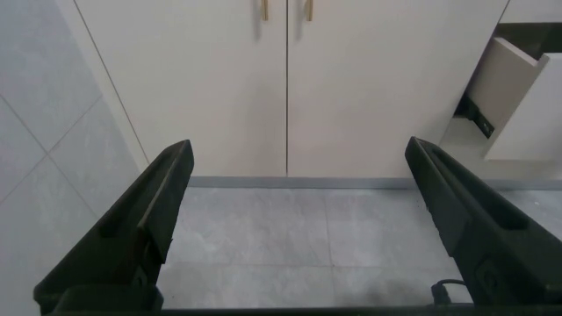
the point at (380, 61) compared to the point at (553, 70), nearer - the point at (553, 70)
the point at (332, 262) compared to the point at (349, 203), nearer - the point at (332, 262)
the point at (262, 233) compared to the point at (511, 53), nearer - the point at (511, 53)
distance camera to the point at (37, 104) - 49 centimetres
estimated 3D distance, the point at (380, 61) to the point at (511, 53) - 24 centimetres
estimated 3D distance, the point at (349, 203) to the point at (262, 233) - 30 centimetres
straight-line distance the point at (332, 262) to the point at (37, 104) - 76 centimetres
